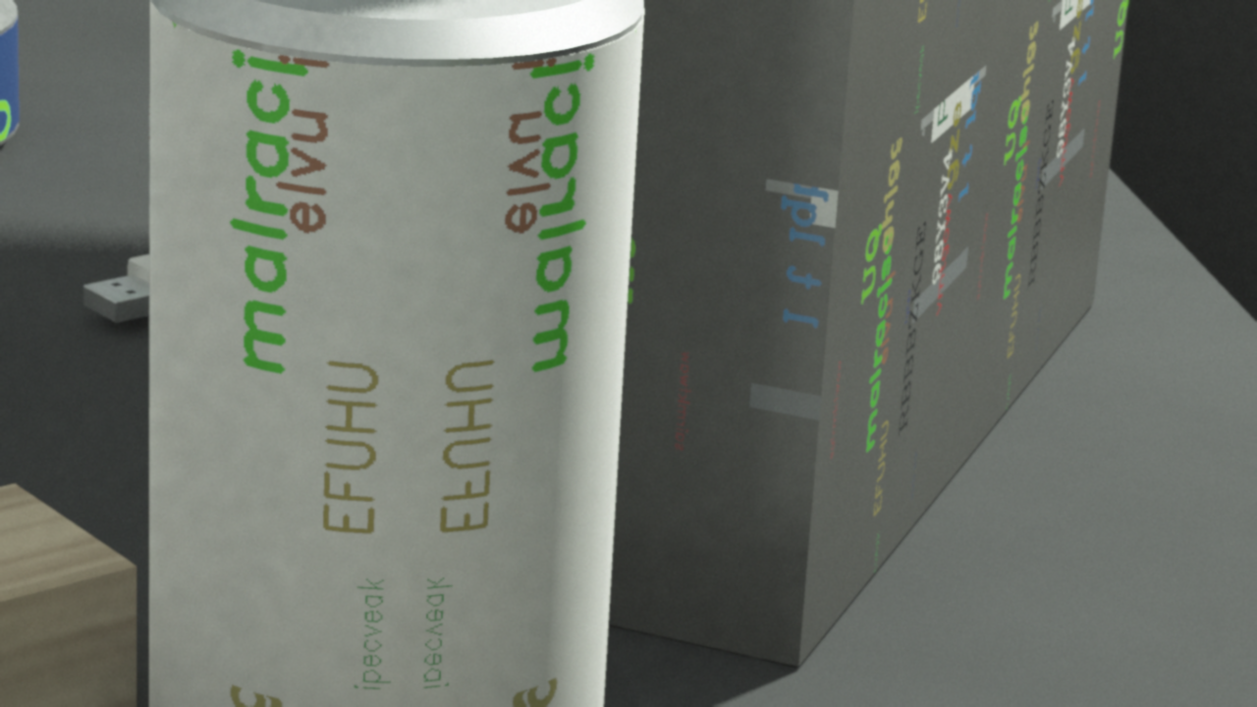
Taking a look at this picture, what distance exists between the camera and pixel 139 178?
0.722 m

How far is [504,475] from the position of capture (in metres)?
0.417

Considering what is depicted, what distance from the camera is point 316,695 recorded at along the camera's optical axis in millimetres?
423

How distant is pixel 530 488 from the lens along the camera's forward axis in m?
0.420

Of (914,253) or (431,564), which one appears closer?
(431,564)

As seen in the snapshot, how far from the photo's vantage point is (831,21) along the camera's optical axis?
0.466m

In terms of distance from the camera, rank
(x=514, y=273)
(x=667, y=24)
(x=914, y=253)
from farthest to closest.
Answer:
(x=914, y=253), (x=667, y=24), (x=514, y=273)

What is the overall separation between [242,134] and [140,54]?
43.0 centimetres

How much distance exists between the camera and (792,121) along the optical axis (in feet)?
1.554

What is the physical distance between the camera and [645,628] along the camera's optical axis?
0.511m

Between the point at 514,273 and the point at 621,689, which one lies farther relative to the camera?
the point at 621,689

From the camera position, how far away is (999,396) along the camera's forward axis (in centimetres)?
60.5

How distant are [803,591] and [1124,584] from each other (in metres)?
0.072

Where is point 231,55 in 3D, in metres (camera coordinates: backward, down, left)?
(-0.397, -0.038, 0.050)

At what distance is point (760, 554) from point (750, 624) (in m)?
0.012

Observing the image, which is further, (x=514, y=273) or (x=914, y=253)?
(x=914, y=253)

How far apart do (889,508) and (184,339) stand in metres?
0.162

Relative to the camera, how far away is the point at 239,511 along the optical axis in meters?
0.418

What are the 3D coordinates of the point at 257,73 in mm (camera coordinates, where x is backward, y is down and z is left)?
(-396, -35, 47)

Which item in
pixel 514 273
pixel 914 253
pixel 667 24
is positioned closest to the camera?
pixel 514 273

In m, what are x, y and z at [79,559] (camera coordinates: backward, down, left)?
(-0.463, 0.030, 0.081)

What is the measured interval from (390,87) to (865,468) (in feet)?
0.504

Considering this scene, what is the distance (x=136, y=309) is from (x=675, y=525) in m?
0.167
